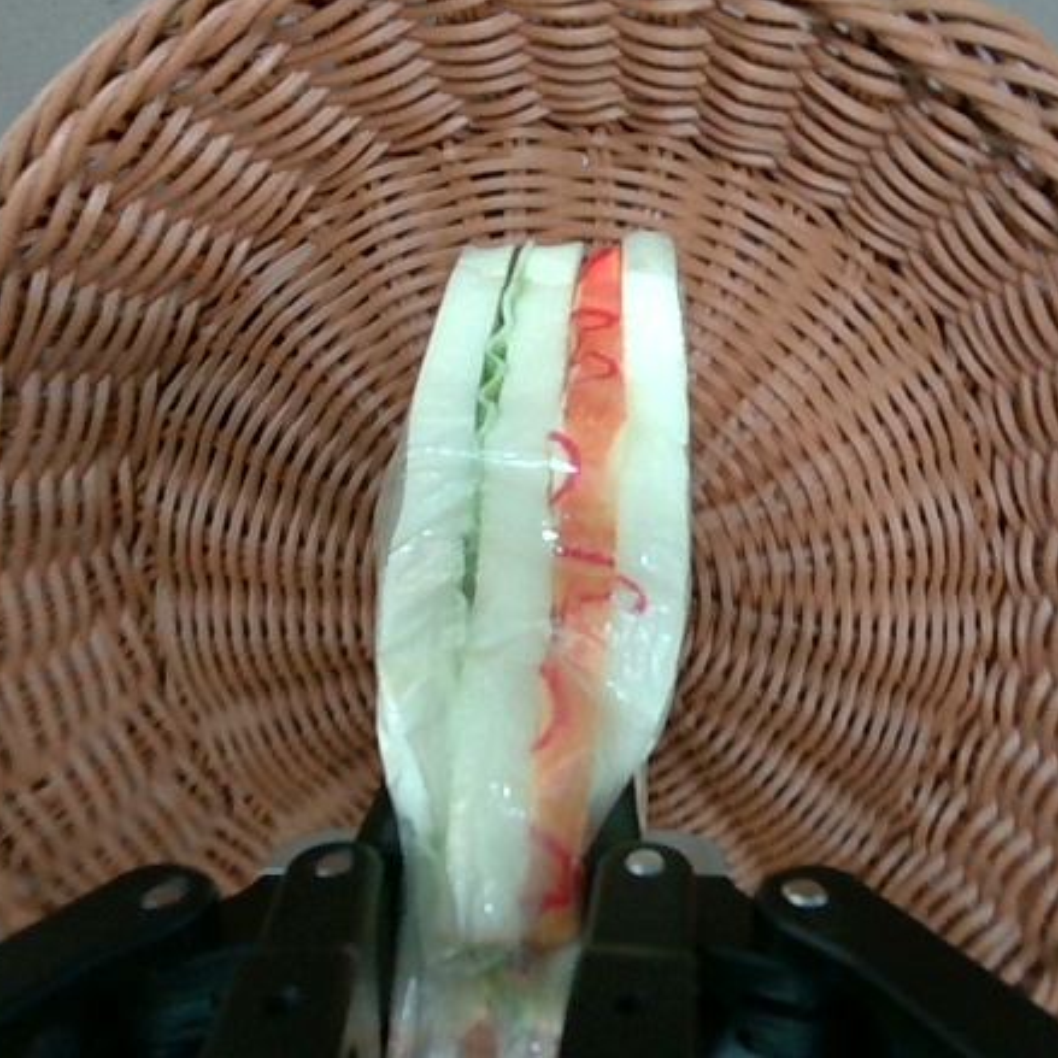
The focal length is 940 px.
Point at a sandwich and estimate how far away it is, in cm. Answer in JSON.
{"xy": [531, 627], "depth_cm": 14.0}
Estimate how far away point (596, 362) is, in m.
0.158
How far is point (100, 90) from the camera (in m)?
0.176
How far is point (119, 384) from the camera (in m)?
0.223
